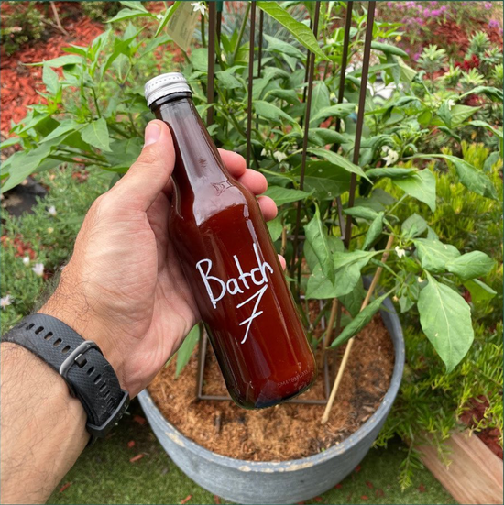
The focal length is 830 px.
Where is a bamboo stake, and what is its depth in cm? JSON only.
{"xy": [352, 339], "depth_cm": 74.8}
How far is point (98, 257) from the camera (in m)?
0.573
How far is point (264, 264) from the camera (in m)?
0.555
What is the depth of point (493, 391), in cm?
82.6
